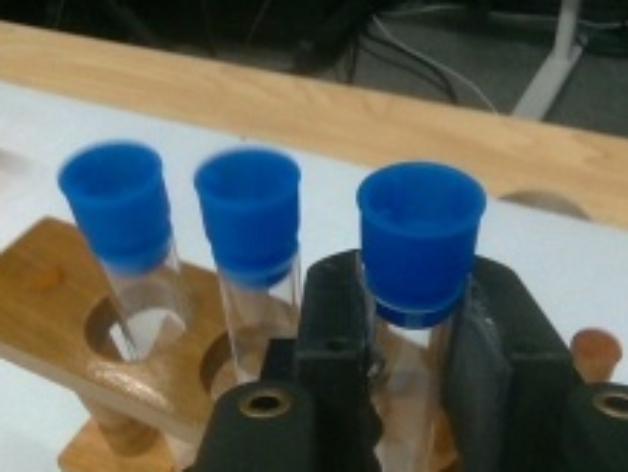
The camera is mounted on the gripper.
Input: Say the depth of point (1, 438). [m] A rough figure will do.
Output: Around 0.21 m.
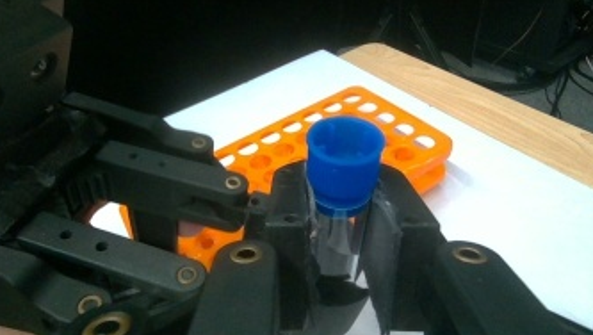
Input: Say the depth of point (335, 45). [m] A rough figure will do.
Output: Around 1.47 m.
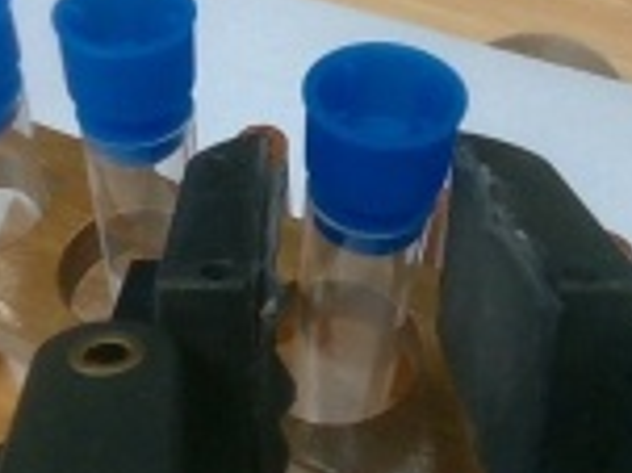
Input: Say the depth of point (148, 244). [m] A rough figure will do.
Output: Around 0.12 m.
